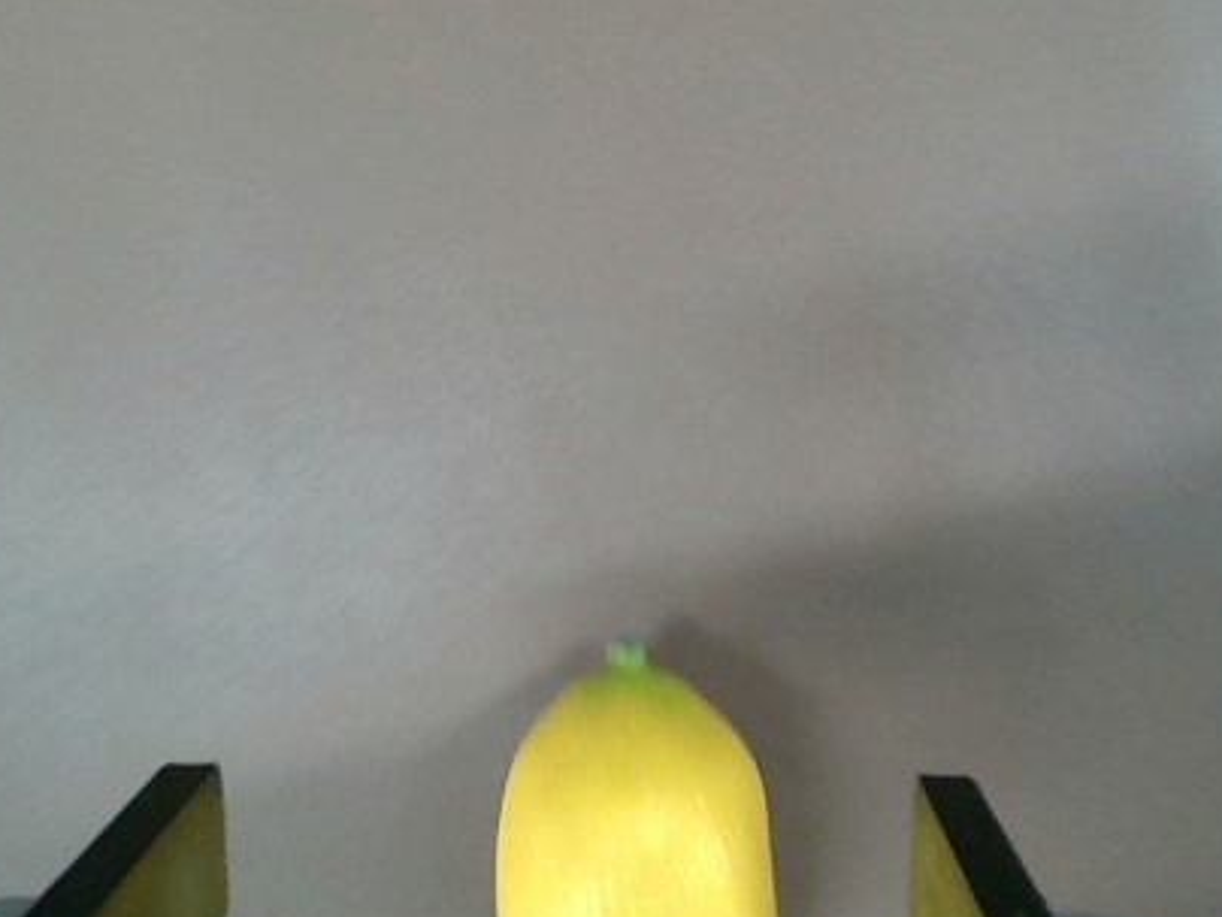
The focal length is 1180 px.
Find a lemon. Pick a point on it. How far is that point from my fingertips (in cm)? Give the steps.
Where the fingertips would meet: at (571, 831), depth ≈ 16.4 cm
Lemon: at (630, 851), depth ≈ 23.4 cm
Ahead = object depth − fingertip depth = 23.4 − 16.4 = 7.0 cm
Right of the fingertips ≈ 0.8 cm
Down from the fingertips ≈ 3.1 cm
Distance = √(ahead² + right² + down²) = √(7.0² + 0.8² + 3.1²) = 7.7 cm
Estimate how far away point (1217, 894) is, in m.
0.281
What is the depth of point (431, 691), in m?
0.290
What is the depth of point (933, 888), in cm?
13.9
